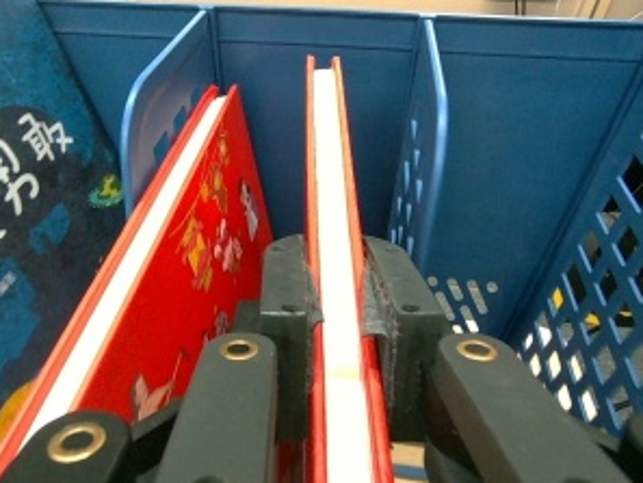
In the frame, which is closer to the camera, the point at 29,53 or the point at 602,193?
the point at 29,53

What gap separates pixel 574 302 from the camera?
0.215 metres

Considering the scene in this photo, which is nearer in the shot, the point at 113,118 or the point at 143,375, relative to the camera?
the point at 143,375

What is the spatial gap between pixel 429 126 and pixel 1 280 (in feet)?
0.509

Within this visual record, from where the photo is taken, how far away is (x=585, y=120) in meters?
0.194

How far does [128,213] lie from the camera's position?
0.424ft

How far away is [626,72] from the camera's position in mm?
181

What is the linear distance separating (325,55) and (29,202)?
0.423 feet

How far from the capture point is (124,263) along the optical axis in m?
0.113

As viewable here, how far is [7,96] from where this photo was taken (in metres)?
0.165

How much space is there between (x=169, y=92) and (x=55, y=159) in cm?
7.4

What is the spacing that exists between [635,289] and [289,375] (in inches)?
5.87

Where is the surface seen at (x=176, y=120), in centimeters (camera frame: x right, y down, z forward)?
(-4.9, -4.1, 15.6)

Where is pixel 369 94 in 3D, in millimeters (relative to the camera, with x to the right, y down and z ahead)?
(19, -60, 194)

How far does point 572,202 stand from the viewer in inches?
8.60

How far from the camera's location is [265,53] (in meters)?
0.186

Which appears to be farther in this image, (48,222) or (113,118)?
(113,118)

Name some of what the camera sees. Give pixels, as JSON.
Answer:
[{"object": "blue divider", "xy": [423, 148]}, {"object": "thin red book", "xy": [332, 202]}]
